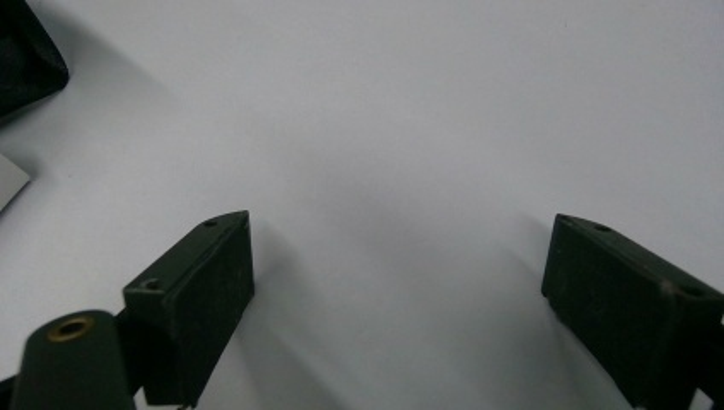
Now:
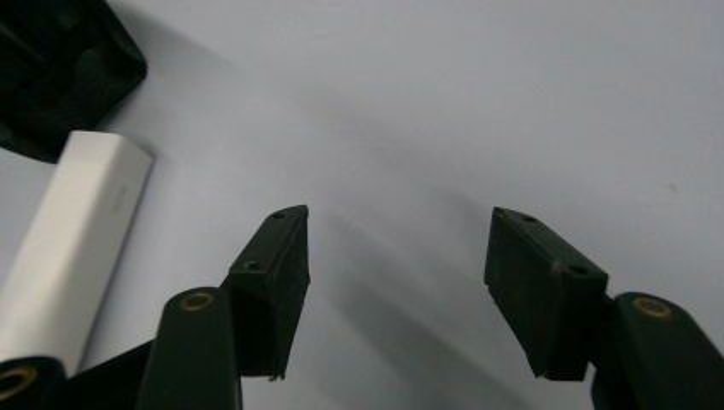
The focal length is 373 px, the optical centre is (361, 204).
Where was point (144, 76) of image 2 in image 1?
[62, 87]
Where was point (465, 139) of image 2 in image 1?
[410, 201]
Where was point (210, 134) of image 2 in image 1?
[112, 158]
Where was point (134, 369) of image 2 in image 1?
on the gripper
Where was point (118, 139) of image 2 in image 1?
out of view
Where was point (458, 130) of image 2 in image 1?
[404, 191]
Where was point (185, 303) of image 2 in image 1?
on the gripper
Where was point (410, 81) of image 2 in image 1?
[358, 130]
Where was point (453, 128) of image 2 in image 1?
[398, 188]
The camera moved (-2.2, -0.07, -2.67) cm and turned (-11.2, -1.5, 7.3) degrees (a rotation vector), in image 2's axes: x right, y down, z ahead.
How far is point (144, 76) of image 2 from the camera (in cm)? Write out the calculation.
In image 1: (62, 87)
Lens distortion: small
Corrected for the turn = (62, 87) rotated by (11.2, 1.5, -7.3) degrees = (39, 47)
Shift in x = 39 - 144 = -105 px
Pixels from centre = 39 - 361 = -322 px
Depth = (focal length * move right - pixels from centre * move ahead) / shift = (373 * (-2.2) - (-322) * (-2.67)) / (-105) = (-820.6 - 859.74) / (-105) = -1680.34 / (-105) = 16.0 cm
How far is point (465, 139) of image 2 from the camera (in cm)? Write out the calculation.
In image 1: (410, 201)
Lens distortion: small
Corrected for the turn = (410, 201) rotated by (11.2, 1.5, -7.3) degrees = (416, 120)
Shift in x = 416 - 465 = -49 px
Pixels from centre = 416 - 361 = 55 px
Depth = (focal length * move right - pixels from centre * move ahead) / shift = (373 * (-2.2) - 55 * (-2.67)) / (-49) = (-820.6 - (-146.85)) / (-49) = -673.75 / (-49) = 13.8 cm
